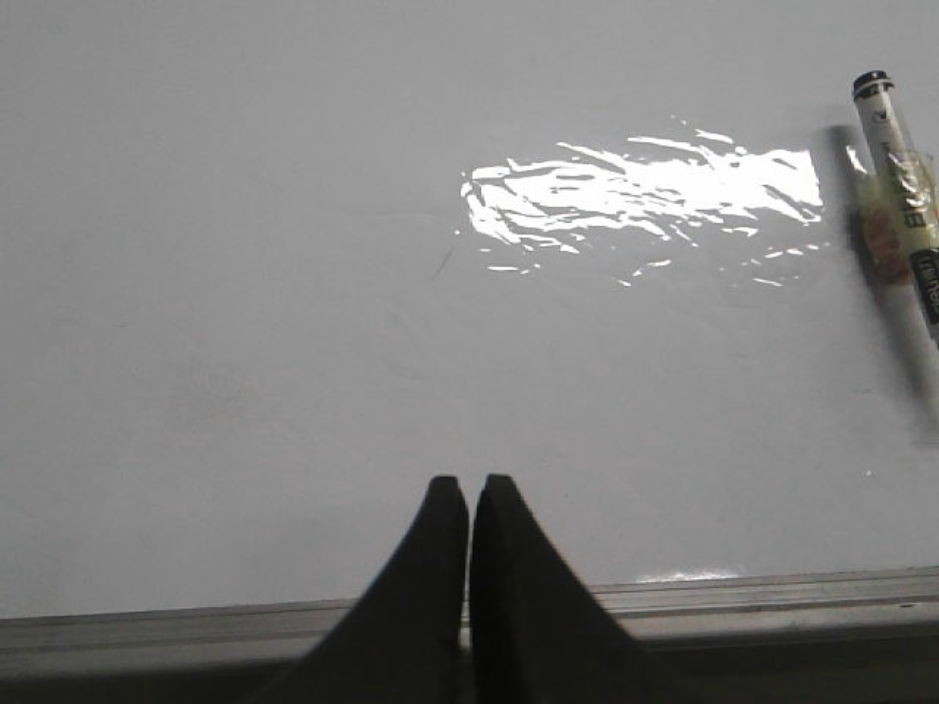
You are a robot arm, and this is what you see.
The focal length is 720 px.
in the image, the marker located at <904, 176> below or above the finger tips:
Above
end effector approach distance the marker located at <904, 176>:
8 inches
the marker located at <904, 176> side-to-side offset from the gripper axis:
Right: 7 inches
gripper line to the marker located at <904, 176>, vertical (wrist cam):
Up: 1 inch
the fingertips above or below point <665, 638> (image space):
Above
